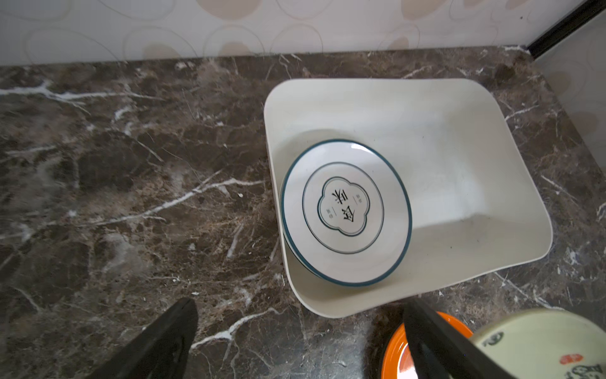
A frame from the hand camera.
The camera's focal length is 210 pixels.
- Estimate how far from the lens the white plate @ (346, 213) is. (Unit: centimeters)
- 27.9 cm
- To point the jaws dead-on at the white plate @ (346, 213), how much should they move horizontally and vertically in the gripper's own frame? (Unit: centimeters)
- 6.3 cm to the right, 6.4 cm down
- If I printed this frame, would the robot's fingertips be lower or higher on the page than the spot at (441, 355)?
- higher
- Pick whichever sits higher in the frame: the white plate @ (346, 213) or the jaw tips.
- the white plate @ (346, 213)
